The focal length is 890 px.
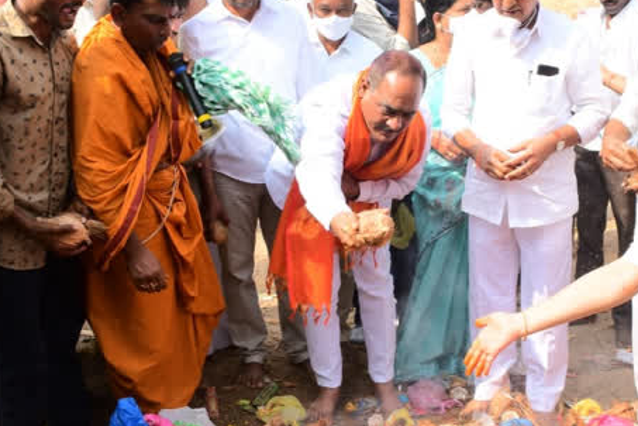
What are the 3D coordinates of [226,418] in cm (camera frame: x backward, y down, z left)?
(-469, 106, 48)

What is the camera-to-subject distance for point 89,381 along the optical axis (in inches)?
193

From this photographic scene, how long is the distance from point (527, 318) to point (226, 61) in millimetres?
2513

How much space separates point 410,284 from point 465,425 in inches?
44.1

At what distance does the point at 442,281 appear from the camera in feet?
16.6

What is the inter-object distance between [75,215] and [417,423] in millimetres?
1978

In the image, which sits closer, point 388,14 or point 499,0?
point 499,0

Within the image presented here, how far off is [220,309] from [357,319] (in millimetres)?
1408

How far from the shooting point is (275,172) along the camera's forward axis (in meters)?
4.67

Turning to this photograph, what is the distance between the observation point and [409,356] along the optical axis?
5.06 meters

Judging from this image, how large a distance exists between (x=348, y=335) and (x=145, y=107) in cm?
216

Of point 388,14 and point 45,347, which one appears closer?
point 45,347

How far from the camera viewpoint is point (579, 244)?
601 centimetres

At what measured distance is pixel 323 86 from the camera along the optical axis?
4.54 meters

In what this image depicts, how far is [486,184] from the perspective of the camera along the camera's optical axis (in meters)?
4.52

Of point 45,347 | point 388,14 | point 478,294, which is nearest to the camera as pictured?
point 45,347

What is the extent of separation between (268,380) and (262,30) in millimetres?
1945

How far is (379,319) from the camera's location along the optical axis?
15.6 ft

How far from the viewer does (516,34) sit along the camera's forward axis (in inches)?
174

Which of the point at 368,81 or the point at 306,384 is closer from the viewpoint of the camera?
the point at 368,81

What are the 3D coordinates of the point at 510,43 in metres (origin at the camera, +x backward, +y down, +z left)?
(-4.43, -0.85, -0.96)

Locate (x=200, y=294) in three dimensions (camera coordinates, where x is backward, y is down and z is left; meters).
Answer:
(-4.43, 0.40, 0.57)

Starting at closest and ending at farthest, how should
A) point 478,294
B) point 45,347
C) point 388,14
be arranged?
point 45,347 → point 478,294 → point 388,14
